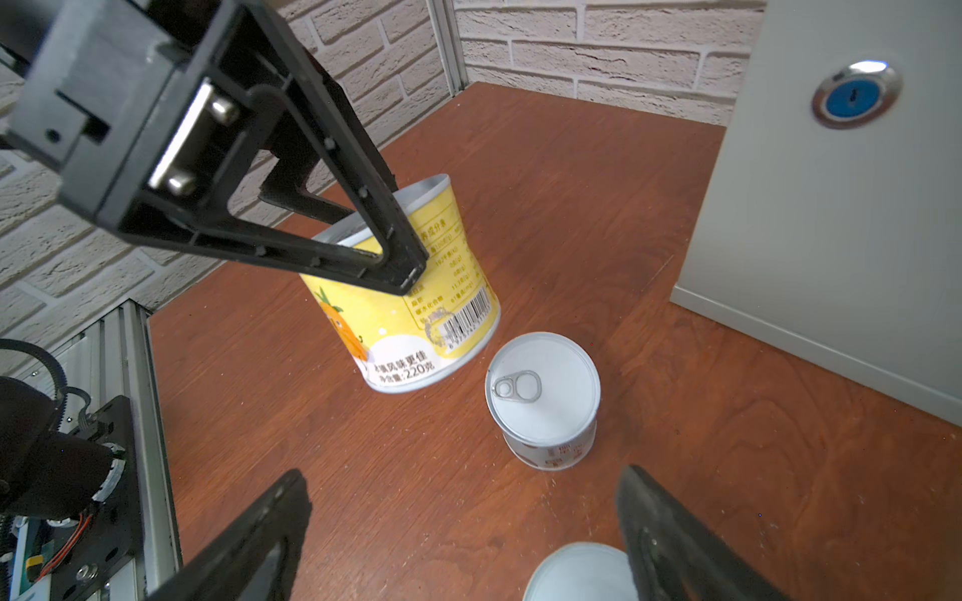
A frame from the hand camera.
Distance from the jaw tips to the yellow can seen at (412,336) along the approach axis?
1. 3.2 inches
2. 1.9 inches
2

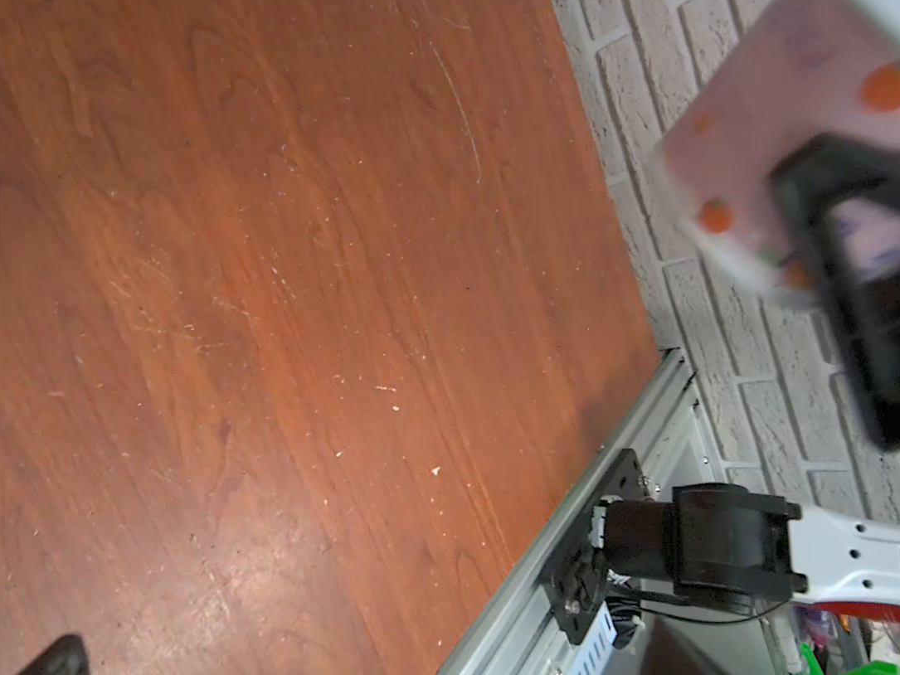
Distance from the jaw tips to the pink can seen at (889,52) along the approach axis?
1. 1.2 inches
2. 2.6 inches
2

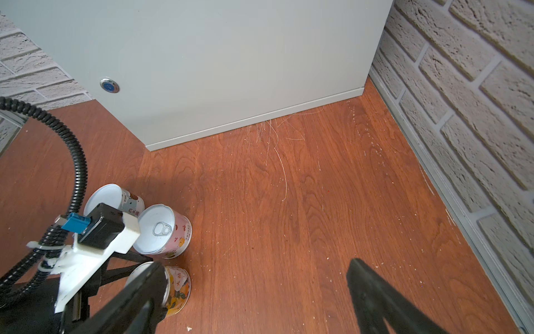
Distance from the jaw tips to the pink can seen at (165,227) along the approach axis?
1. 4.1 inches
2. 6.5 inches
2

